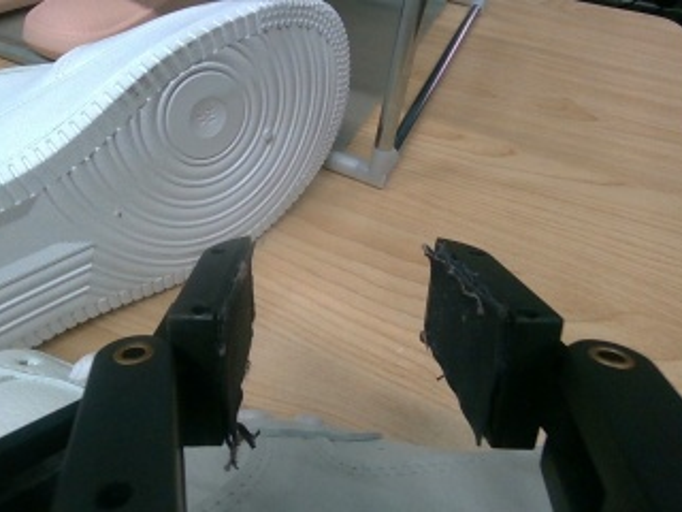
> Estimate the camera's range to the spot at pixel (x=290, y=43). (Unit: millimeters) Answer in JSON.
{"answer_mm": 184}
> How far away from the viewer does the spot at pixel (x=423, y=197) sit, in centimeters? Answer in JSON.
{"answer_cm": 26.9}
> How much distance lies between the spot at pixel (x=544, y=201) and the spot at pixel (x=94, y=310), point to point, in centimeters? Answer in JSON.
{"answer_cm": 24.3}
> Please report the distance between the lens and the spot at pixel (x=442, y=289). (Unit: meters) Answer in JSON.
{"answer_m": 0.099}
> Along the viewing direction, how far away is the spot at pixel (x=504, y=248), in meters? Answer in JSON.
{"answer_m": 0.251}
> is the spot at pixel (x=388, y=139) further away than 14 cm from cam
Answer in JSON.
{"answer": true}
